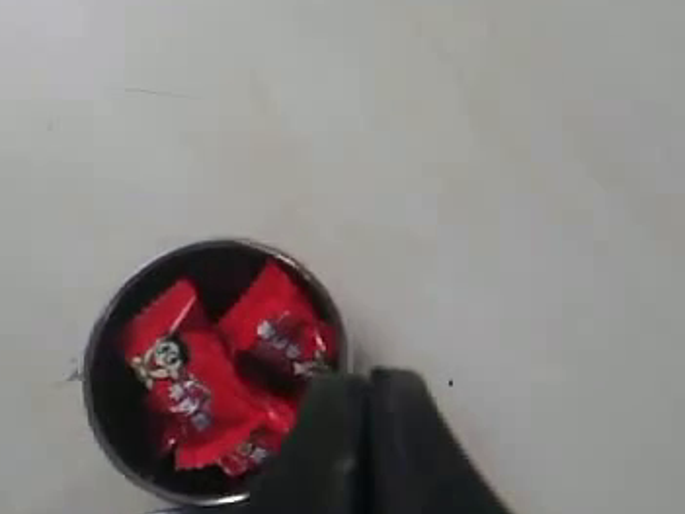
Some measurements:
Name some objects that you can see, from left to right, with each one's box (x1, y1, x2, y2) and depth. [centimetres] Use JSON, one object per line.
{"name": "small metal bowl", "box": [82, 238, 349, 506], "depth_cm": 25.7}
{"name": "red wrapped candy", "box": [121, 281, 265, 469], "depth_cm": 24.2}
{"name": "red wrapped candy", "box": [219, 262, 334, 377], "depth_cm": 25.1}
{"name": "red wrapped candy", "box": [219, 428, 283, 477], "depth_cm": 24.8}

